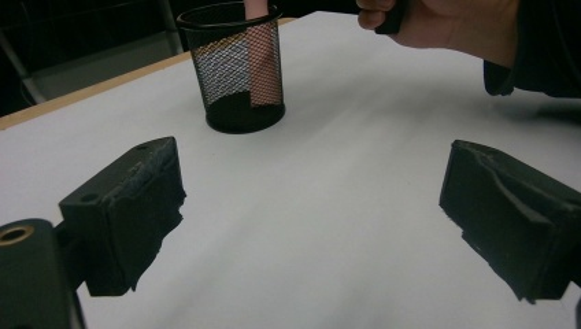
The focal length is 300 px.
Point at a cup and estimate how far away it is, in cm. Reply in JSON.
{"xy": [233, 41], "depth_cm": 23.3}
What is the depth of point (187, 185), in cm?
23.2
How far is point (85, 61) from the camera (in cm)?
147.9
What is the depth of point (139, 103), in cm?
35.5
